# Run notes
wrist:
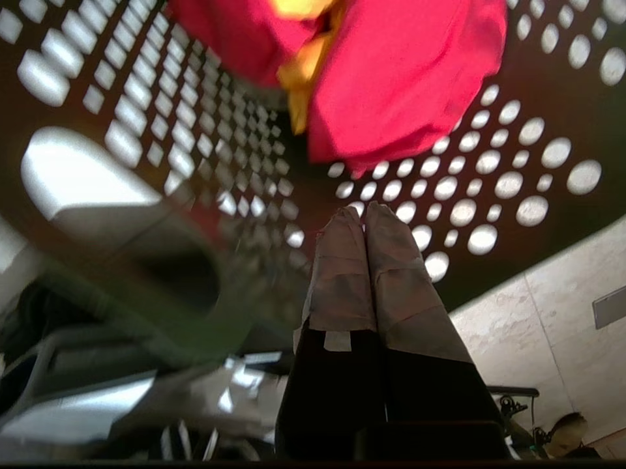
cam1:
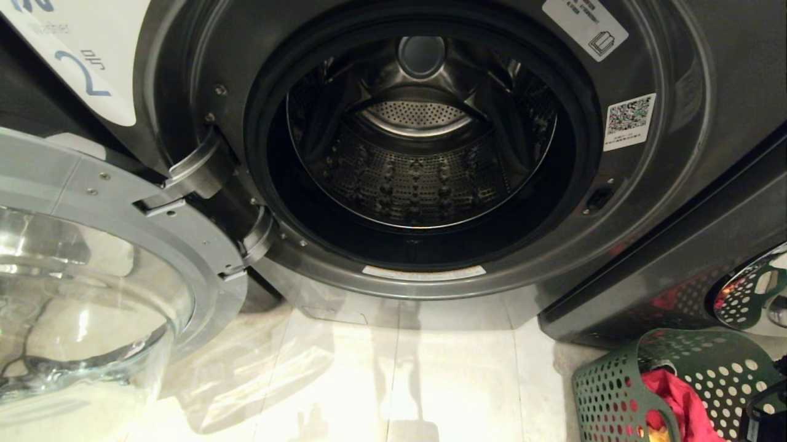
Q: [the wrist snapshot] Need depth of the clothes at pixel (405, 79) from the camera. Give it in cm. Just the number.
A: 31
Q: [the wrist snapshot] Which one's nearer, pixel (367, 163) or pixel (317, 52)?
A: pixel (317, 52)
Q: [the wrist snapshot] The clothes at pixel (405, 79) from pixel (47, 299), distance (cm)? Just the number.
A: 53
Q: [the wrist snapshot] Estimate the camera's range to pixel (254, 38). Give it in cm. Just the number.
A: 31
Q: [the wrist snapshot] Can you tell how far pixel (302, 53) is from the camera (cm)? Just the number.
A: 31
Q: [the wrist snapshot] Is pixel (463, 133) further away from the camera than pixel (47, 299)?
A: No.
